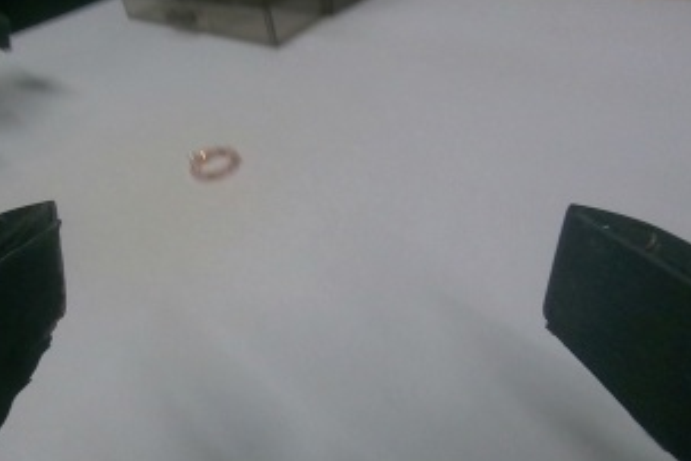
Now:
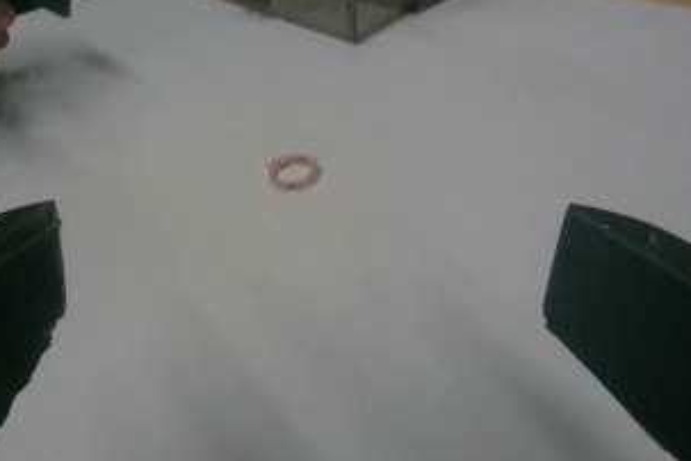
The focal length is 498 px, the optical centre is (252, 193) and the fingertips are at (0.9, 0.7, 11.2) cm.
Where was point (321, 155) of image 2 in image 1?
[240, 146]
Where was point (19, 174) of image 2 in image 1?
out of view
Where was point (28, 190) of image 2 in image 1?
out of view
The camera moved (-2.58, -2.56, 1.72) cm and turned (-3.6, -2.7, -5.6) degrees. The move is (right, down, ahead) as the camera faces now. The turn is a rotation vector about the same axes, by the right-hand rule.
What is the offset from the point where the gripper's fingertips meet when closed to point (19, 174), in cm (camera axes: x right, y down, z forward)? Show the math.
In image 1: out of view, so can't triangulate
Depth by eye ≈ 29.6 cm
Right of the camera ≈ -14.0 cm
Down from the camera ≈ -1.1 cm
Offset = (right, down, depth) - fingertips = (-14.0, -1.1, 29.6) - (0.9, 0.7, 11.2) = (-14.9, -1.8, 18.4) cm
Would the fingertips close on that exact spot? no
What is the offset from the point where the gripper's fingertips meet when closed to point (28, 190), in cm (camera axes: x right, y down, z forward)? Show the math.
In image 1: out of view, so can't triangulate
Depth by eye ≈ 28.2 cm
Right of the camera = (x - centre x) * depth / focal length = (28 - 252) * 28.2 / 498 = -12.7 cm
Down from the camera = (y - centre y) * depth / focal length = (190 - 193) * 28.2 / 498 = -0.2 cm
Offset = (right, down, depth) - fingertips = (-12.7, -0.2, 28.2) - (0.9, 0.7, 11.2) = (-13.6, -0.9, 17.0) cm
Would the fingertips close on that exact spot? no
